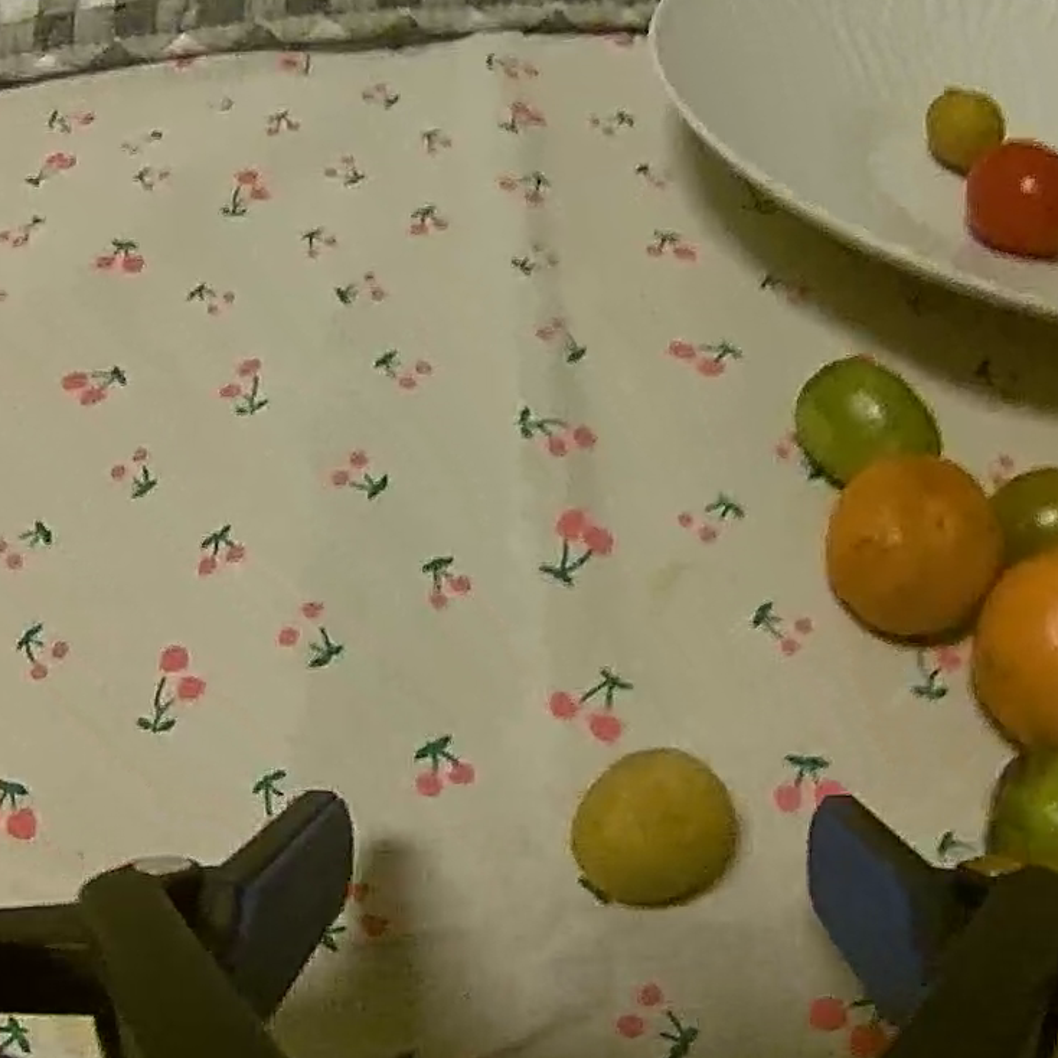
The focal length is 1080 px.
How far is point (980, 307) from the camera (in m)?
0.284
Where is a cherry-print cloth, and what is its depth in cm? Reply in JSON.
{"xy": [25, 486], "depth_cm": 22.5}
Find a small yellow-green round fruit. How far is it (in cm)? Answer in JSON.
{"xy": [658, 825], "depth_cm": 17.0}
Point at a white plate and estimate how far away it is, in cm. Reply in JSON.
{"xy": [802, 64], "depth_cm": 32.0}
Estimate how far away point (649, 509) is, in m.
0.232
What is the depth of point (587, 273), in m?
0.275
